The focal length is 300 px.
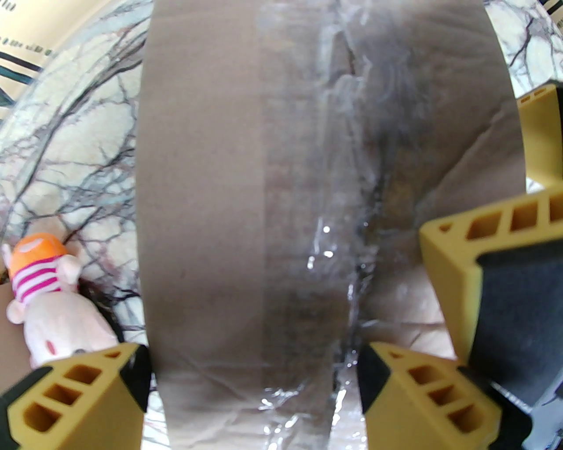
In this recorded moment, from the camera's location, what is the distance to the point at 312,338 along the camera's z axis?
87 mm

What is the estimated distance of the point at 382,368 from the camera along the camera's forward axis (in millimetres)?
72

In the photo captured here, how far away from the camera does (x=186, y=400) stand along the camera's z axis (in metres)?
0.088

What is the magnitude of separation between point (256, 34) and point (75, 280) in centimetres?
27.4

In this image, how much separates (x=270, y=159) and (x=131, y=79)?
9.91 inches

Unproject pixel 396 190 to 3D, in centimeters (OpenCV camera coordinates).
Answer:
(4.2, -0.7, 8.0)

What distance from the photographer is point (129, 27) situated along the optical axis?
254mm

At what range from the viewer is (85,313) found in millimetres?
222

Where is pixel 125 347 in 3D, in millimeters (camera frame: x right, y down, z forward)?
(-43, 43, 82)

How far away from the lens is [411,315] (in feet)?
0.276

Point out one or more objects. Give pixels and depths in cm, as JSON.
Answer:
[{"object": "pink plush piglet", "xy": [53, 303], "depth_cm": 20.8}]

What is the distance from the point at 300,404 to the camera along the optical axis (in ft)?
0.290

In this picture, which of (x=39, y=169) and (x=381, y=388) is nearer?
(x=381, y=388)

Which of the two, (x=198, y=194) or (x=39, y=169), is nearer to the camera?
(x=198, y=194)

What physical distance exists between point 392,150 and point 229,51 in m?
0.058

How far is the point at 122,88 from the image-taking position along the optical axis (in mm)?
258

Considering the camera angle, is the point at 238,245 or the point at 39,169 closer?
the point at 238,245

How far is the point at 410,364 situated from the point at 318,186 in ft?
0.197
